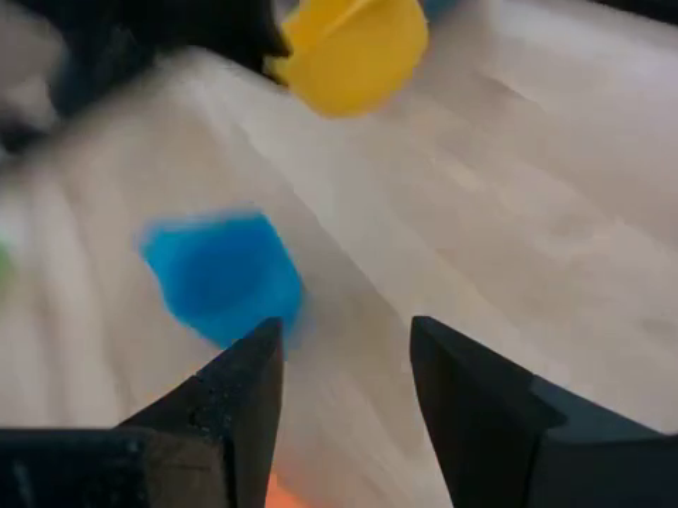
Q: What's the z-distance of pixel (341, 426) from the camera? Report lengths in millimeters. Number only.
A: 267
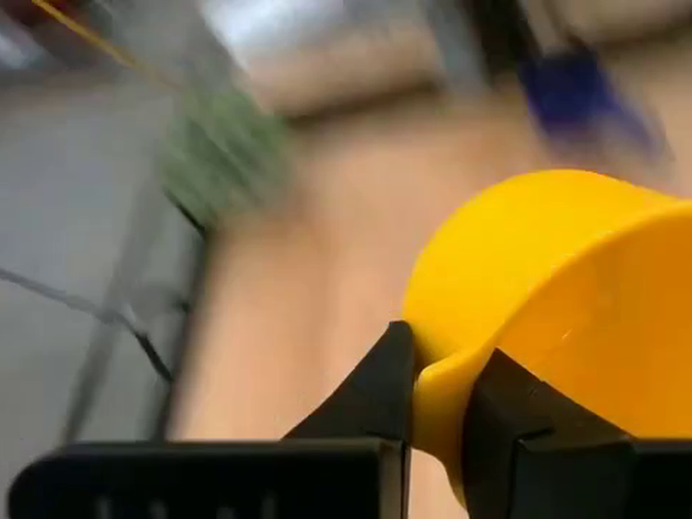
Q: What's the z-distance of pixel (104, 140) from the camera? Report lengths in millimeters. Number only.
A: 2587
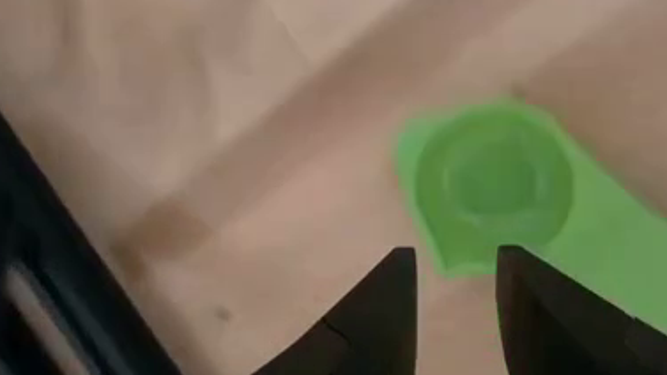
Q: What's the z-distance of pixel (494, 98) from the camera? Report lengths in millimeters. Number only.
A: 193
